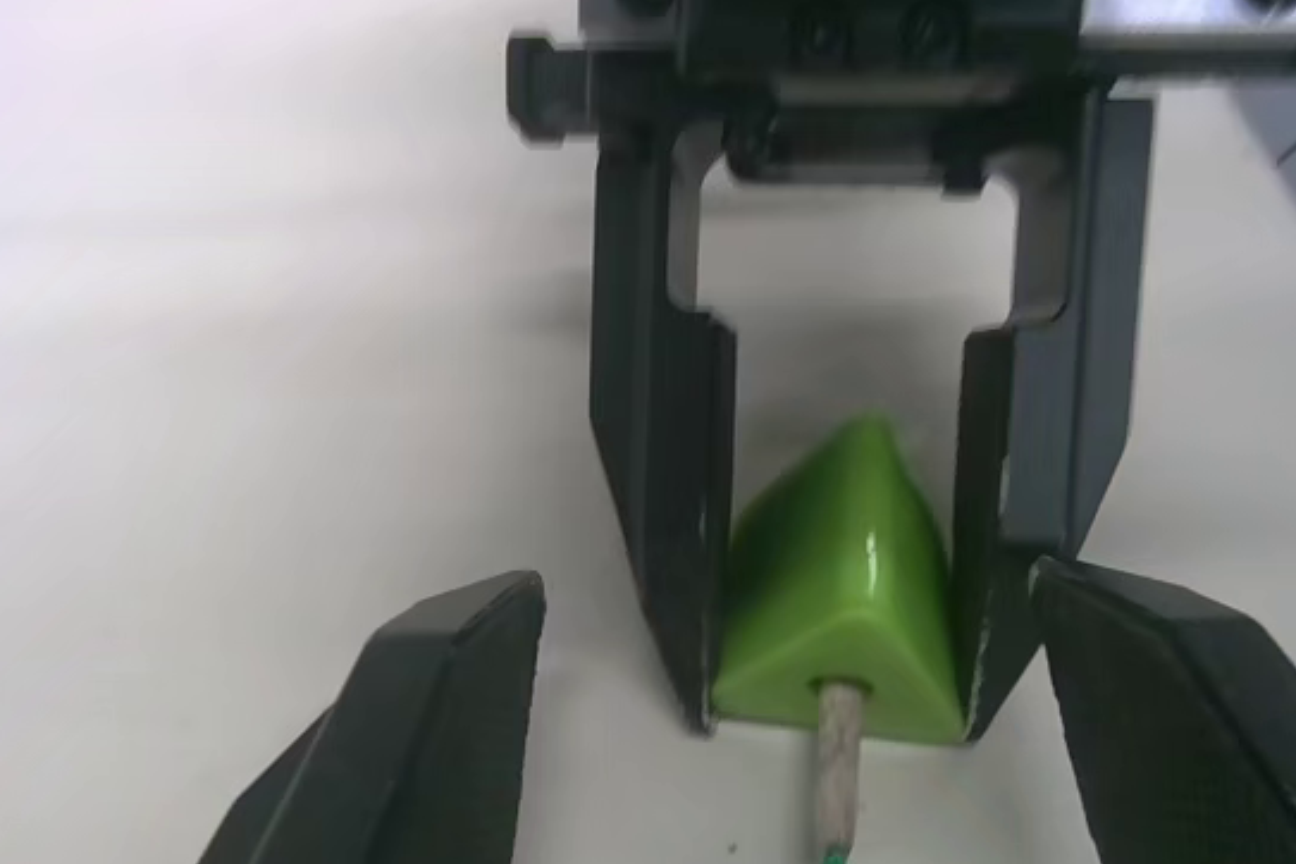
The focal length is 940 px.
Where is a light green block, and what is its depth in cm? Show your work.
Location: (834, 571)
Edges: (843, 678), (872, 417)
Size in pixels = √((872 - 843)² + (678 - 417)²) = 263 px
Actual size ≈ 3.0 cm
Depth = focal length × actual size / size in pixels = 940 × 3.0 / 263 = 10.7 cm
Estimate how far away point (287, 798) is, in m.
0.061
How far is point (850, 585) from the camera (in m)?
0.098
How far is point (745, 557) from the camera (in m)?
0.115
